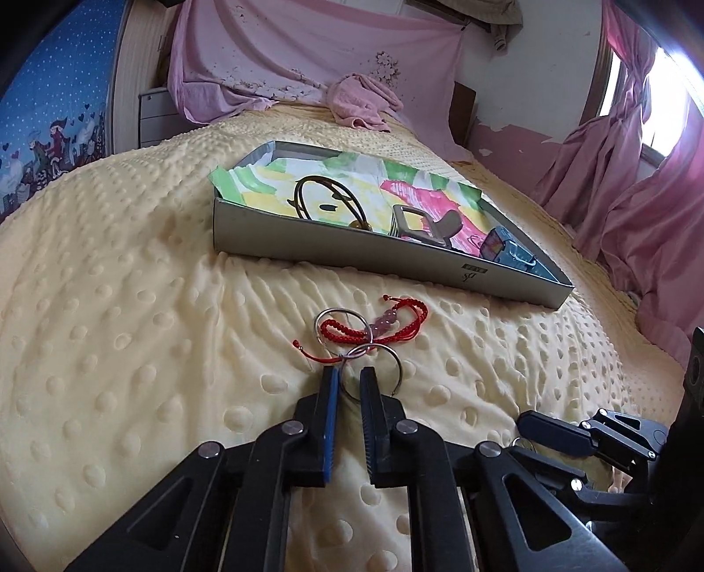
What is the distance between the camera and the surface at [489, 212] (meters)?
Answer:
0.377
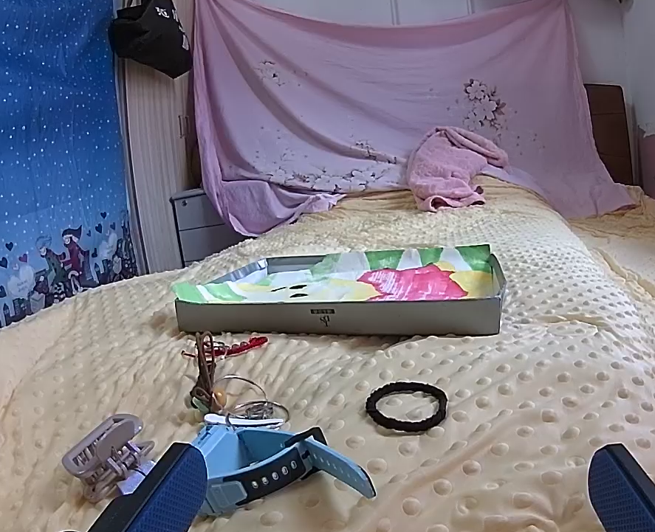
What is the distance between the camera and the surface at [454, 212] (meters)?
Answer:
1.148
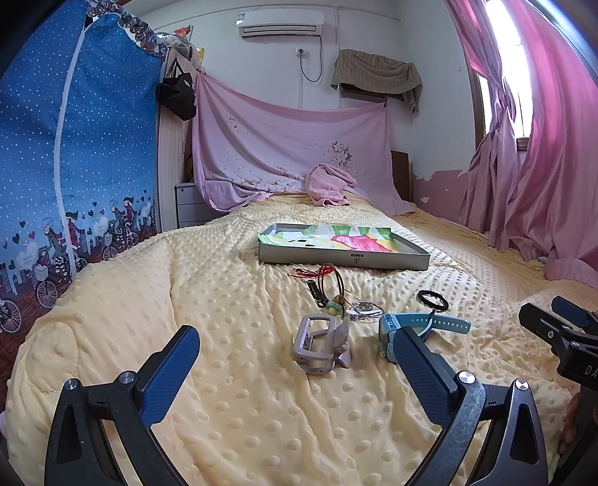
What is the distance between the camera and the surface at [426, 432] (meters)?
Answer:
0.115
